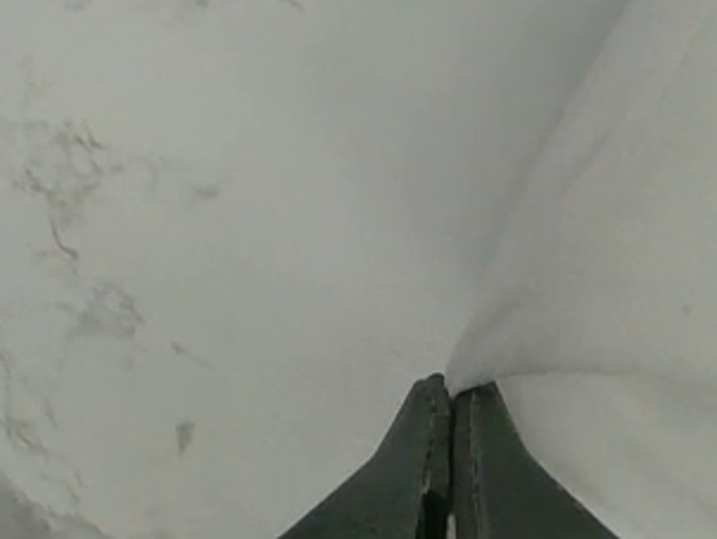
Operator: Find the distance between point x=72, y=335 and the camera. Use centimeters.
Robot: 30.6 centimeters
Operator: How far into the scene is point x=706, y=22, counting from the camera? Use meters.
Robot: 0.192 meters
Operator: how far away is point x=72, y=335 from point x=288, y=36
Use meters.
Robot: 0.125 meters
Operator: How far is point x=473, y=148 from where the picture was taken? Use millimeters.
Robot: 225 millimeters
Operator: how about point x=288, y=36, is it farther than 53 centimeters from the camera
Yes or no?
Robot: no
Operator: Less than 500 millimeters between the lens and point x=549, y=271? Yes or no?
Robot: yes
